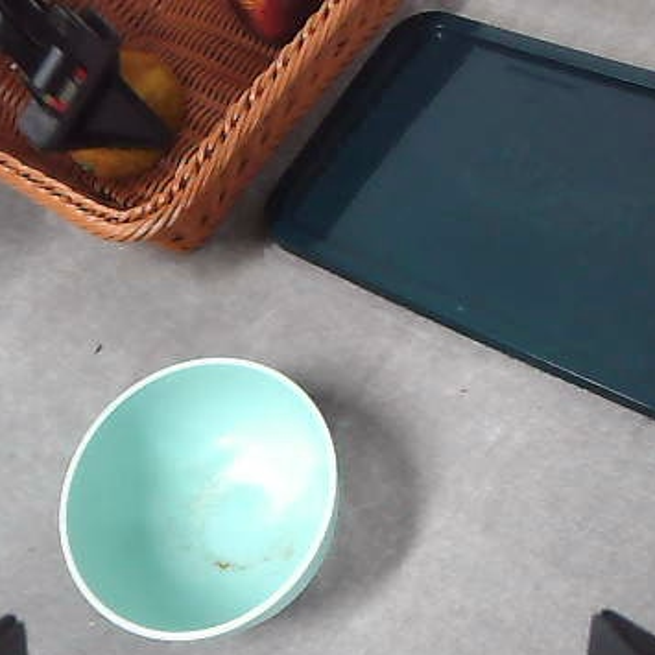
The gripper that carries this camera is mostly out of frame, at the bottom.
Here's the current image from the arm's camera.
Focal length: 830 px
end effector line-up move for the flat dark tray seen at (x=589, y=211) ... 13.3 cm right, then 3.0 cm up.
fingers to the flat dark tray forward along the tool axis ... 30.3 cm.
